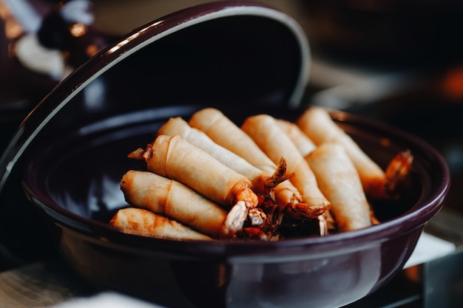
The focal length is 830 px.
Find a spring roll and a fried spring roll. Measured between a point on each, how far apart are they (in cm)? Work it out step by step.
Spring roll: pixel (230, 161), depth ≈ 49.6 cm
Fried spring roll: pixel (248, 154), depth ≈ 52.4 cm
Offset in the image plane ≈ 1.2 cm
Depth offset = 52.4 − 49.6 = 2.8 cm
Distance = √(offset in the image plane² + depth offset²) = √(1.2² + 2.8²) = 3.0 cm
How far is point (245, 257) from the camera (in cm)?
42.2
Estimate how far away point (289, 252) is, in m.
0.42
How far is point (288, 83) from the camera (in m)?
0.65
